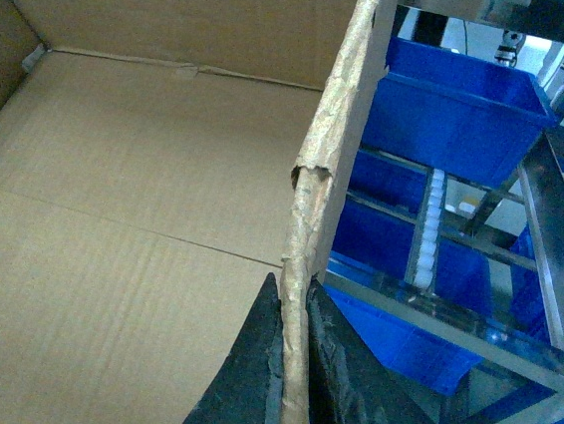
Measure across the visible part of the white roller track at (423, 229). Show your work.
True size ≈ 4.2 cm
Opposite edges: (415, 228), (439, 232)
Size in the image = √((439 − 415)² + (232 − 228)²) = 24 px
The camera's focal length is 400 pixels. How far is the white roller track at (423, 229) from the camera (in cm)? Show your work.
Depth = focal length × true size ÷ size in the image = 400 × 4.2 ÷ 24 = 70.0 cm
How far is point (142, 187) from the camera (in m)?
0.299
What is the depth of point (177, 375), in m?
0.237
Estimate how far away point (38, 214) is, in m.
0.296
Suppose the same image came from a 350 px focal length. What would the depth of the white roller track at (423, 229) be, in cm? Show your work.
Depth = focal length × true size ÷ size in the image = 350 × 4.2 ÷ 24 = 61.2 cm
